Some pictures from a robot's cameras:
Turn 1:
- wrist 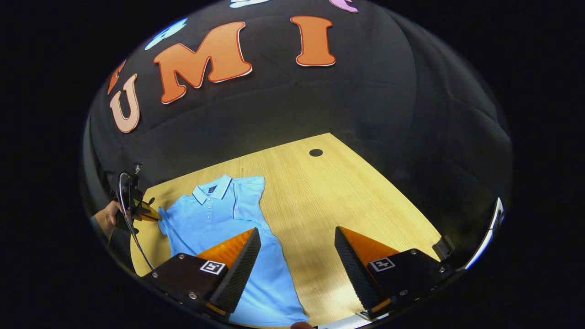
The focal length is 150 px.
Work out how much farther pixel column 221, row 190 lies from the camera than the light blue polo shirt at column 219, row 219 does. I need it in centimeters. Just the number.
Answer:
9.6
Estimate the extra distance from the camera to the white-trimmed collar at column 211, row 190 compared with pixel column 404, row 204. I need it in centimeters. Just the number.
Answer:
15.9
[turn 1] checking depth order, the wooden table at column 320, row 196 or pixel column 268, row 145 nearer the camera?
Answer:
wooden table at column 320, row 196
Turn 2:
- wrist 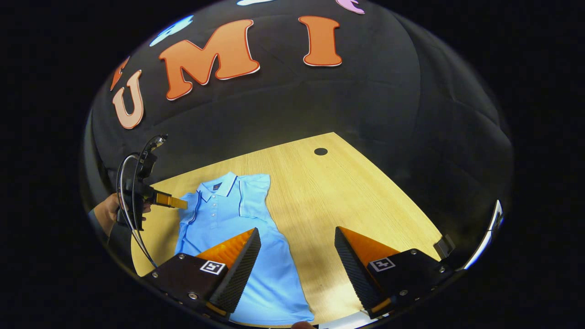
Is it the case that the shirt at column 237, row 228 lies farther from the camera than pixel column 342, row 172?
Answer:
No
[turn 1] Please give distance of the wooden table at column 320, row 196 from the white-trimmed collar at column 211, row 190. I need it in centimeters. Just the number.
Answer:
36.4
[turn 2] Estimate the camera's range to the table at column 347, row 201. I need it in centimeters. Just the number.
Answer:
35.0
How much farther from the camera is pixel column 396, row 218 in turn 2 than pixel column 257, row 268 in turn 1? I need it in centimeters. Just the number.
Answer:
4.7
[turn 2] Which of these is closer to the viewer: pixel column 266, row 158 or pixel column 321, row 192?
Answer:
pixel column 321, row 192
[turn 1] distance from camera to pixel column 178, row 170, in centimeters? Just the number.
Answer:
54.1
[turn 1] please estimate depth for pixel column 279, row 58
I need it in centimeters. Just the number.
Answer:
33.5
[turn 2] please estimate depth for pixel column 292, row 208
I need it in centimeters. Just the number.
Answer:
36.0
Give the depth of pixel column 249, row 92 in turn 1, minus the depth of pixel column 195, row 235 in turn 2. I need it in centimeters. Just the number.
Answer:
11.3
